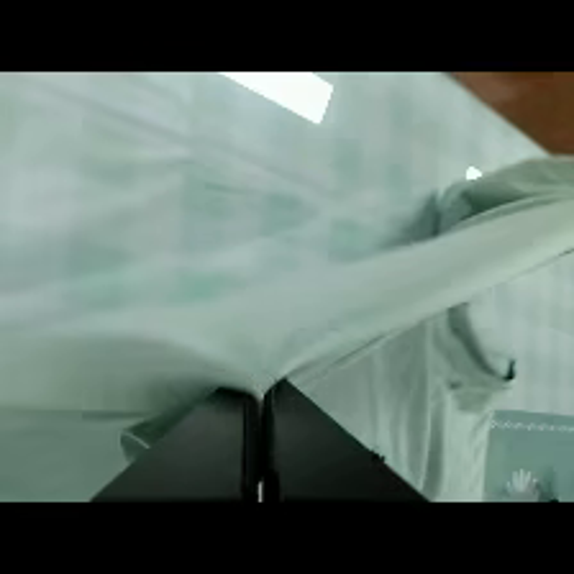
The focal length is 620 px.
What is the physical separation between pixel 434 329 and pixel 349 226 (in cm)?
16.3

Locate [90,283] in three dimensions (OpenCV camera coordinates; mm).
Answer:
(-108, -8, 375)

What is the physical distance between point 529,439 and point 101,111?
652 mm

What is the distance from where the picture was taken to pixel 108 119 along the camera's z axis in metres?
0.40

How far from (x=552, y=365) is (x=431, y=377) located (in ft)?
0.97

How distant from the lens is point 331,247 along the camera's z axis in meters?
0.53

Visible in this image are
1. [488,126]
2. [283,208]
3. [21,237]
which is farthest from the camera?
[488,126]

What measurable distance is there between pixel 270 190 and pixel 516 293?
0.43 m

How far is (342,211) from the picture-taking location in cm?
54.7

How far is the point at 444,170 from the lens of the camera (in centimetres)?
67.2

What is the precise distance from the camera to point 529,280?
0.80 m

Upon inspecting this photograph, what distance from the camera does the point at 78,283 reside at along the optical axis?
369mm

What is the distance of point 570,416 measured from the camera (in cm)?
86.4

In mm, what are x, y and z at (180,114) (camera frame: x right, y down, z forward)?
(-61, -130, 436)

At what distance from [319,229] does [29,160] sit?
0.25m

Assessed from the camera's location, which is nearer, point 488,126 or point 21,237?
point 21,237

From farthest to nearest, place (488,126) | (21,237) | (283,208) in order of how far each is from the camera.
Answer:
(488,126), (283,208), (21,237)

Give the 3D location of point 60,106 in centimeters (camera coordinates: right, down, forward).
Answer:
(-12.6, -11.6, 37.4)

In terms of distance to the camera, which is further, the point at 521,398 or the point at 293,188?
the point at 521,398

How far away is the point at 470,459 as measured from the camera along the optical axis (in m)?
0.68

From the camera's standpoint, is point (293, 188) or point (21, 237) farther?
point (293, 188)

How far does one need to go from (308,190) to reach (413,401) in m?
0.24

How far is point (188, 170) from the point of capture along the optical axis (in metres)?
0.43
